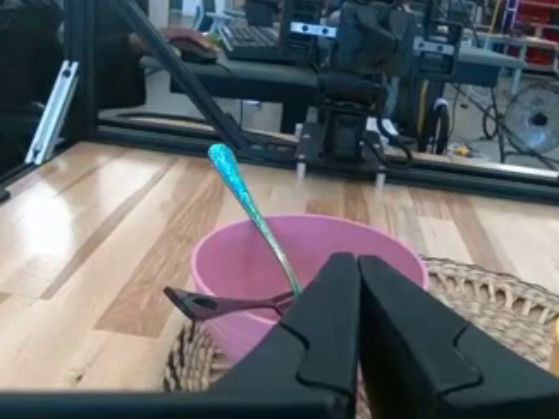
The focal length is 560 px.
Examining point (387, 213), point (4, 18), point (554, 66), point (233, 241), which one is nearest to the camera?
point (233, 241)

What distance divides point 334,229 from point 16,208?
0.340 metres

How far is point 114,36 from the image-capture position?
79.3cm

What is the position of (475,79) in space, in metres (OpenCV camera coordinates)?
(0.431, -0.285, 1.190)

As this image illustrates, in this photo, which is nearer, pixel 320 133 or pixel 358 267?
pixel 358 267

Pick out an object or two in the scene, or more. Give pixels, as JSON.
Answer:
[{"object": "teal-handled utensil", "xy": [250, 213]}]

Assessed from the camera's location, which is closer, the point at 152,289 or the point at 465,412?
the point at 465,412

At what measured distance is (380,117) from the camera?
0.744m

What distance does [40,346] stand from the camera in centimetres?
37.6

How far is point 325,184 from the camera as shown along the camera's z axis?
2.388 feet

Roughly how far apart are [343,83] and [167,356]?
1.469 ft

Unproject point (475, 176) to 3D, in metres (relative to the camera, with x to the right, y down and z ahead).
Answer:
(0.282, -0.048, 0.785)

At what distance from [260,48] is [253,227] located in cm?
89.8

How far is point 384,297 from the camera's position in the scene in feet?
0.277

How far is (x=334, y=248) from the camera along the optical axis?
16.43 inches

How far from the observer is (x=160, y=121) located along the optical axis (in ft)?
2.787

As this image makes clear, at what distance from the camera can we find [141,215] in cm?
58.0

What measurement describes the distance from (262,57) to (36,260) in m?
0.869
